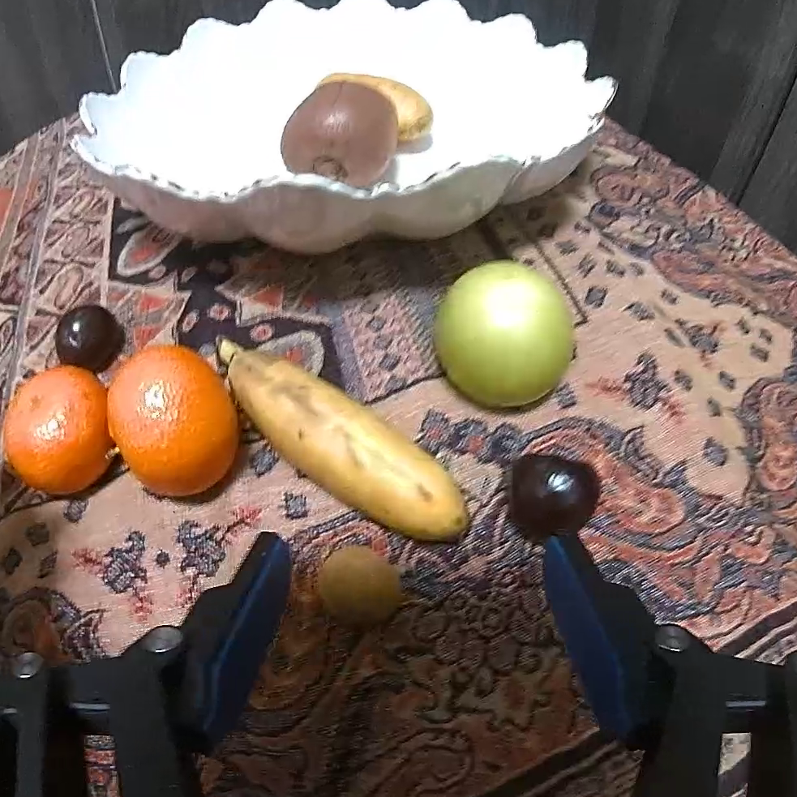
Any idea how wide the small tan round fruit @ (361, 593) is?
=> 23 millimetres
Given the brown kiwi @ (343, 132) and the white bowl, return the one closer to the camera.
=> The brown kiwi, it seems.
